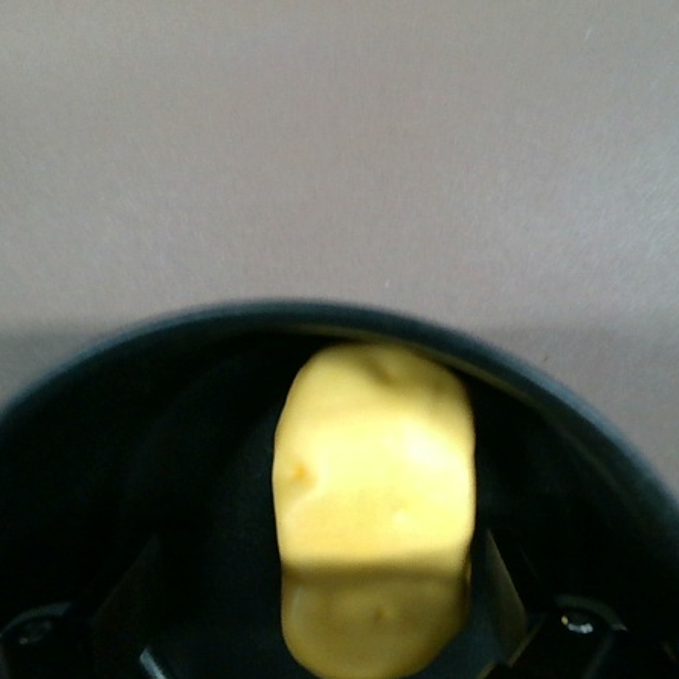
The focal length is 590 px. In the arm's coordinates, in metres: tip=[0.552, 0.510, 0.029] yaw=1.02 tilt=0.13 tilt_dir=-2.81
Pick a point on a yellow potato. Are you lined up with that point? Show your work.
Yellow potato: at (373, 489)
Going straight down, the gripper lands at: (324, 545)
Error right in the image ≈ 0.015 m
Error up in the image ≈ 0.022 m
Image right, in the arm's axes = (cos(yaw), sin(yaw)) = (cos(1.02), sin(1.02)) = (0.523, 0.852)
Image up, in the arm's axes = (-sin(yaw), cos(yaw)) = (-0.852, 0.523)
Move = error right × image right + error up × image up = 0.015 × (0.523, 0.852) + 0.022 × (-0.852, 0.523) = (-0.011, 0.024) m
Goal = tip + move = (0.552, 0.510) + (-0.011, 0.024) = (0.541, 0.534) m
Distance to move = √((-0.011)² + 0.024²) = 0.026 m
Lined up (within 0.02 m)? 0.026 ≥ 0.02, so no
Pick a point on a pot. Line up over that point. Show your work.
Pot: at (55, 466)
Going straight down, the gripper lands at: (324, 545)
Error right in the image ≈ -0.067 m
Error up in the image ≈ 0.026 m
Image right, in the arm's axes = (cos(yaw), sin(yaw)) = (cos(1.02), sin(1.02)) = (0.523, 0.852)
Image up, in the arm's axes = (-sin(yaw), cos(yaw)) = (-0.852, 0.523)
Move = error right × image right + error up × image up = -0.067 × (0.523, 0.852) + 0.026 × (-0.852, 0.523) = (-0.057, -0.043) m
Goal = tip + move = (0.552, 0.510) + (-0.057, -0.043) = (0.495, 0.467) m
Distance to move = √((-0.057)² + (-0.043)²) = 0.071 m
Lined up already (within 0.02 m)? 0.071 ≥ 0.02, so no
